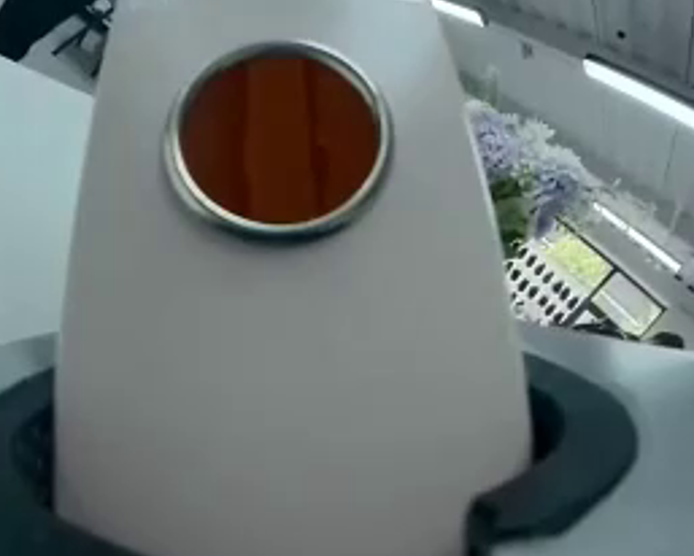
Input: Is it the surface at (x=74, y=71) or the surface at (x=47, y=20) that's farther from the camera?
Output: surface at (x=74, y=71)
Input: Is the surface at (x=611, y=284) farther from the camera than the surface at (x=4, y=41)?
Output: yes
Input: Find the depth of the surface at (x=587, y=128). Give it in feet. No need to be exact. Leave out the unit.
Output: 13
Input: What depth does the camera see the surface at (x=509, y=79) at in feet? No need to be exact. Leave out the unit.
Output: 14
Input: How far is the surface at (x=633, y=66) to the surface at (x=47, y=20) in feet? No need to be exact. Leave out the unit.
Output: 12
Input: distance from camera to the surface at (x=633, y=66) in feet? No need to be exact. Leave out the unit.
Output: 8
